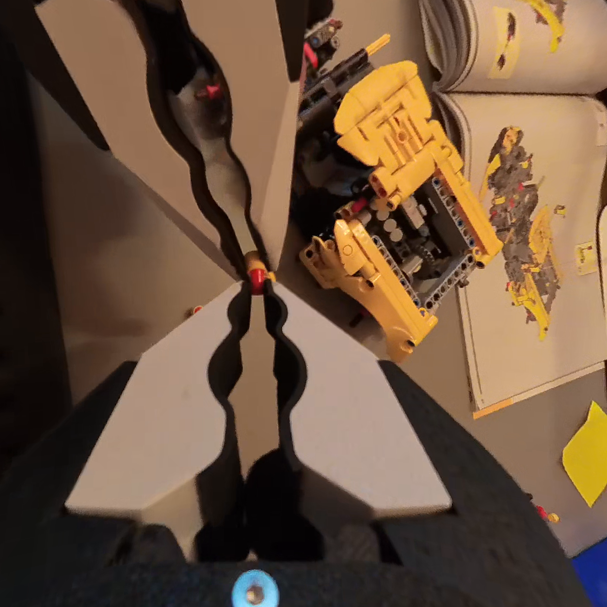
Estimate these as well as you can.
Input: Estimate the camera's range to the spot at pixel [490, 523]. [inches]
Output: Roughly 2.5 inches.
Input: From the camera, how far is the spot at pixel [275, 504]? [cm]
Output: It's roughly 24.3 centimeters from the lens.
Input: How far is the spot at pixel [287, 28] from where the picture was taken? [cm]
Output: The depth is 11.3 centimeters.
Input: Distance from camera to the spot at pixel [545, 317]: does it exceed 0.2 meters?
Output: yes
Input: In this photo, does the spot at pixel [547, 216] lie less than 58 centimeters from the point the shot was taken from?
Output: yes
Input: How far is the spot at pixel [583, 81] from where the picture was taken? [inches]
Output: Roughly 14.9 inches.
